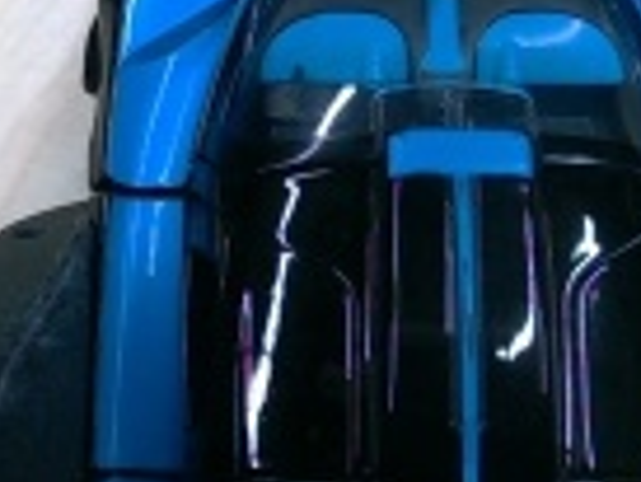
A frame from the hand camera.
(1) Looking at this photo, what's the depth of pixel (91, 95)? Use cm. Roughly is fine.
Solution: About 14 cm
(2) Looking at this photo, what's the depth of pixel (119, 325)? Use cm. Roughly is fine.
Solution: About 8 cm
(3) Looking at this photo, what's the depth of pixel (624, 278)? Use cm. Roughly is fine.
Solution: About 8 cm
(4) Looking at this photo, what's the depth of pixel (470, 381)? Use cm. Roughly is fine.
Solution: About 7 cm
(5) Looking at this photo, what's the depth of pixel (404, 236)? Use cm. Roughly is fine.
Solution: About 7 cm
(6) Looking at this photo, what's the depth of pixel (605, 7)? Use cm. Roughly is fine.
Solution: About 8 cm
